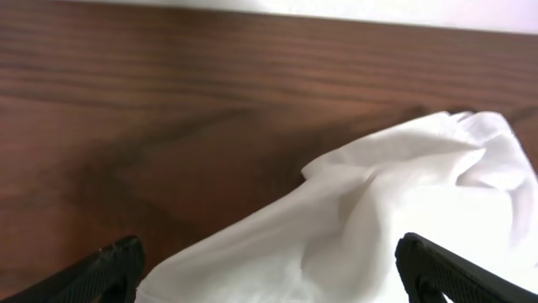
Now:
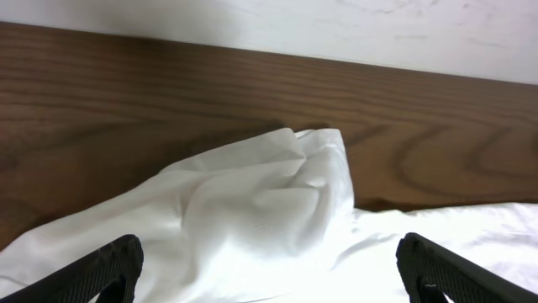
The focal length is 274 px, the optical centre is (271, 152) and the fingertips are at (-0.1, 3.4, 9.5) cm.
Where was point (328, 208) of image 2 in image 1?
[531, 218]
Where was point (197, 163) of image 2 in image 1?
[344, 156]
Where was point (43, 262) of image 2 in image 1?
[190, 278]
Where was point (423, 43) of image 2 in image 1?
out of view
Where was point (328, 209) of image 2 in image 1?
[532, 219]
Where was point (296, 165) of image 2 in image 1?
[473, 158]
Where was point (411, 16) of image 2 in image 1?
out of view
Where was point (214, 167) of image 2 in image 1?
[365, 160]
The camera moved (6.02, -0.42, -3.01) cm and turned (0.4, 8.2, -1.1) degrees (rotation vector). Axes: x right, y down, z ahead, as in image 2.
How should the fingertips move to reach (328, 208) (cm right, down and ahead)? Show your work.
Same point in image 1: (531, 218)
Lens distortion: small
Without the rotation = (531, 218) rotated by (-0.4, -8.2, 1.1) degrees = (464, 217)
Shift in x = 464 − 328 = 136 px
Pixels from centre = 464 − 271 = 193 px
Depth = (focal length × move right − pixels from centre × move ahead) ÷ shift = (274 × 6.02 − 193 × (-3.01)) ÷ 136 = (1649.48 − (-580.93)) ÷ 136 = 2230.41 ÷ 136 = 16.4 cm
Right of the camera = (x − centre x) × depth ÷ focal length = (328 − 271) × 16.4 ÷ 274 = 3.4 cm
Down from the camera = (y − centre y) × depth ÷ focal length = (208 − 152) × 16.4 ÷ 274 = 3.4 cm
From the fingertips = (right, down, depth) − fingertips = (3.4, 3.4, 16.4) − (-0.1, 3.4, 9.5) = (3.5, 0.0, 6.9) cm
Would the fingertips close on that exact spot? no
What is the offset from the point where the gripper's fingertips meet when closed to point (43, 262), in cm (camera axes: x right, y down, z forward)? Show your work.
Same point in image 1: (190, 278)
Lens distortion: small
Without the rotation = (190, 278) rotated by (-0.4, -8.2, 1.1) degrees = (142, 285)
Shift in x = 142 − 43 = 99 px
Pixels from centre = 142 − 271 = -129 px
Depth = (focal length × move right − pixels from centre × move ahead) ÷ shift = (274 × 6.02 − (-129) × (-3.01)) ÷ 99 = (1649.48 − 388.29) ÷ 99 = 1261.19 ÷ 99 = 12.7 cm
Right of the camera ≈ -10.7 cm
Down from the camera ≈ 5.2 cm
From the fingertips = (right, down, depth) − fingertips = (-10.7, 5.2, 12.7) − (-0.1, 3.4, 9.5) = (-10.6, 1.8, 3.2) cm
Would the fingertips close on that exact spot? no
